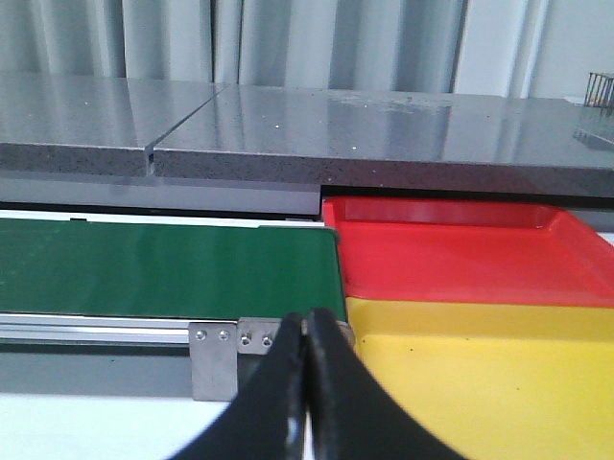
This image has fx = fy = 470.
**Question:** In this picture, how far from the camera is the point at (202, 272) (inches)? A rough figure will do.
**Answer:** Somewhere near 15 inches.

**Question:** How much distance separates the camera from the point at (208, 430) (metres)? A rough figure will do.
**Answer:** Its depth is about 0.07 metres.

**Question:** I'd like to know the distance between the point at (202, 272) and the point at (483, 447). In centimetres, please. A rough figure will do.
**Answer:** My estimate is 24 centimetres.

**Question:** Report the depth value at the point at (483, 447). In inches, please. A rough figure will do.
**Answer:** 12 inches, roughly.

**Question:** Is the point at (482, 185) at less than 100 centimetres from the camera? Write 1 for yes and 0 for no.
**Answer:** 1

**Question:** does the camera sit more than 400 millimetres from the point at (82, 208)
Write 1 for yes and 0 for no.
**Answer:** 1

